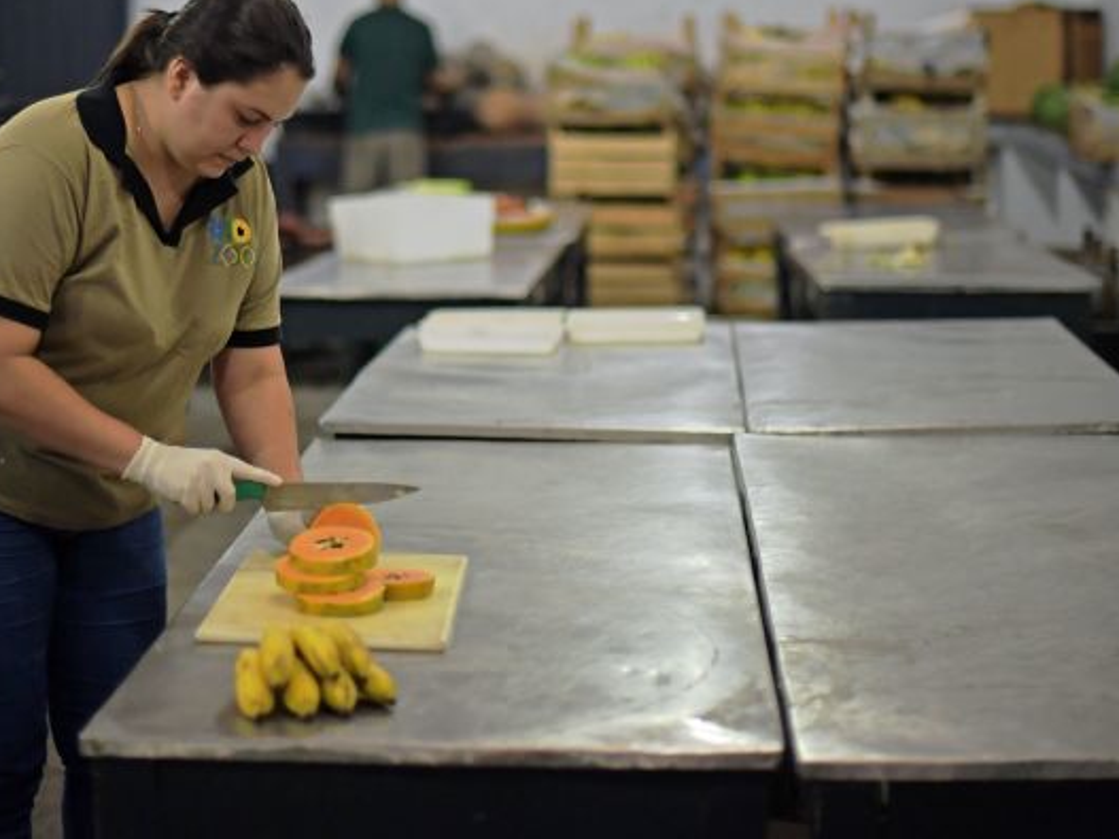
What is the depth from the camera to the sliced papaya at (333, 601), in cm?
197.0
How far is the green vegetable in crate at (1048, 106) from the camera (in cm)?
914.1
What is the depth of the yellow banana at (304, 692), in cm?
169.7
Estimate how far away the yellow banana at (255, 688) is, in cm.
170.3
